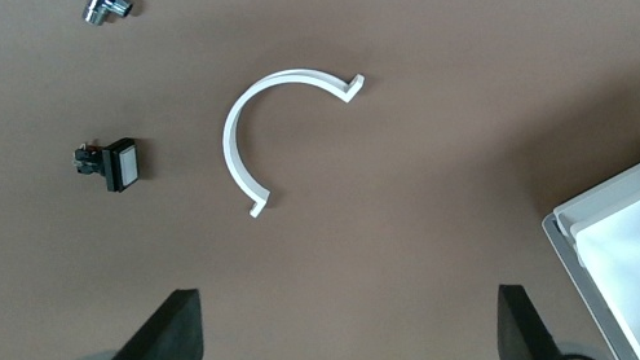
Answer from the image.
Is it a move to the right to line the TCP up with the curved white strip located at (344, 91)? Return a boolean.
False

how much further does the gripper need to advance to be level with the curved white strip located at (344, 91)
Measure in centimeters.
Roughly 35.9 cm

